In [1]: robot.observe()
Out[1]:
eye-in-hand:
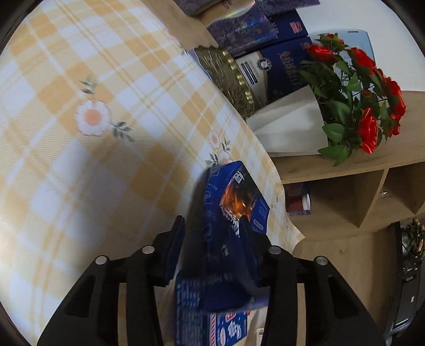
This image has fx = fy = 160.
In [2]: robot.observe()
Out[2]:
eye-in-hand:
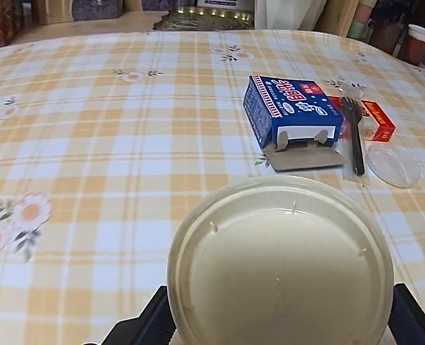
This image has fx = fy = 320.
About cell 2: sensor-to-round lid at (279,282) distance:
118 millimeters.
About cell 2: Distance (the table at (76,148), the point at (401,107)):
454 millimeters.
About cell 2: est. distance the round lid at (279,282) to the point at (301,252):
16 millimeters.
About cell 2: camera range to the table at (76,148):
288 millimeters.
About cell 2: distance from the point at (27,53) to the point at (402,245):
607 millimeters.
